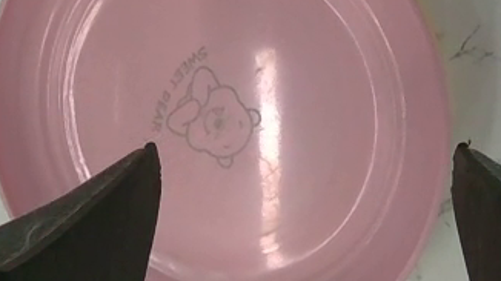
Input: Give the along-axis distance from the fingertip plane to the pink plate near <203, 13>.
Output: 4.3 inches
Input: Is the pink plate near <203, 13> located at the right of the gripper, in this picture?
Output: no
